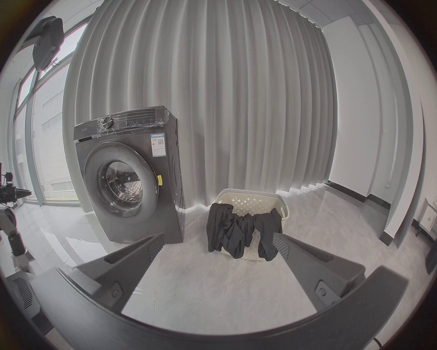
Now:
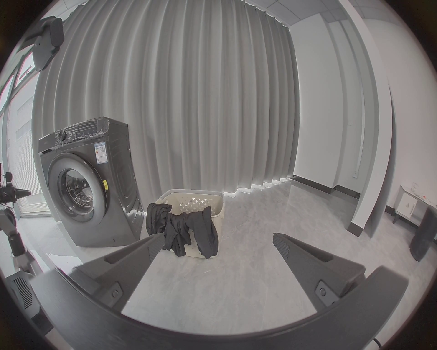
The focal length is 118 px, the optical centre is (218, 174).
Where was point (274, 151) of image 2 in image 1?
[314, 155]
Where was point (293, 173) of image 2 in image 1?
[329, 179]
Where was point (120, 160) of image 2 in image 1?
[173, 155]
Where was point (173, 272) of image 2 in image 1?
[225, 275]
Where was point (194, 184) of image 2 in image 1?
[238, 184]
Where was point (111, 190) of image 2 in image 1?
[165, 186]
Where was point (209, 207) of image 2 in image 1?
[275, 209]
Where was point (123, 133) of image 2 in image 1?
[174, 127]
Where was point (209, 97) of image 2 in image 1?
[257, 97]
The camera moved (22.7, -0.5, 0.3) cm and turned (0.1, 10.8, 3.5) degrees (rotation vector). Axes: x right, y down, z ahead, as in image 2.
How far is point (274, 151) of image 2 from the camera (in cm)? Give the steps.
Same point in image 1: (314, 155)
Lens distortion: too large to triangulate
Depth by eye ≈ 152.8 cm
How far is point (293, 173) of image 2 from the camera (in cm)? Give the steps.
Same point in image 1: (329, 179)
Lens distortion: too large to triangulate
Depth by eye ≈ 189.6 cm
